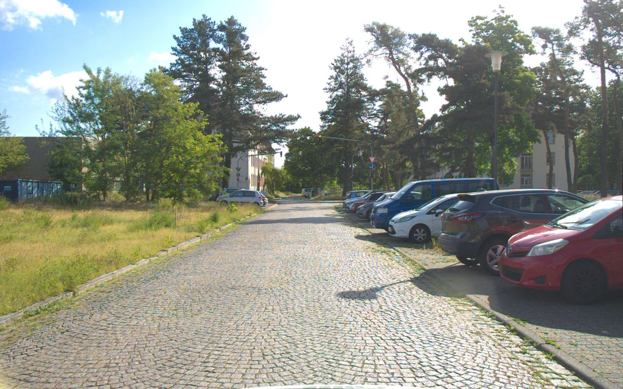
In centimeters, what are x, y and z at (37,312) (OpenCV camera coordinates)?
(-367, 152, 689)

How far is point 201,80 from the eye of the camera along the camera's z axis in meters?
57.3

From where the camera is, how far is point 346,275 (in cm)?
933

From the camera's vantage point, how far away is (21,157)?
2704 inches

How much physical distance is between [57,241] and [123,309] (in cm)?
921

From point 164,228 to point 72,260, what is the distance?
721cm

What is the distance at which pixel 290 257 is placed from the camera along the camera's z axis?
469 inches

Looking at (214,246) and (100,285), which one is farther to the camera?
(214,246)

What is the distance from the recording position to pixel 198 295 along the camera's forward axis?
7.74 m

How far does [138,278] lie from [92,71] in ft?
116

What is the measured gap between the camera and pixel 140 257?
38.0 feet

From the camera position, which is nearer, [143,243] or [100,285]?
[100,285]

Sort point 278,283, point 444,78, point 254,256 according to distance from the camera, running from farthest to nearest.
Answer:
point 444,78 > point 254,256 > point 278,283

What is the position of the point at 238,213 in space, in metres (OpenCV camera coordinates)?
(-4.18, 1.15, 28.22)

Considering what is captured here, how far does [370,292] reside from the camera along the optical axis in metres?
7.84

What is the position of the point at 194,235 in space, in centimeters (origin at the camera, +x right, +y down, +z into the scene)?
(-397, 137, 1703)

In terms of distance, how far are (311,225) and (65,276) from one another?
14410 mm

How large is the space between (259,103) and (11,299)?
57297 mm

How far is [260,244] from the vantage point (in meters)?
14.8

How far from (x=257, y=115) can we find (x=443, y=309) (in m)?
57.8

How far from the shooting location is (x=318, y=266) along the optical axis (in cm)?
1041

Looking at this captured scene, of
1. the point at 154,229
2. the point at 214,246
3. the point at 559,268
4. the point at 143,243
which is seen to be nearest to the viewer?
the point at 559,268

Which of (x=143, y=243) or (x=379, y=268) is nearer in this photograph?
(x=379, y=268)
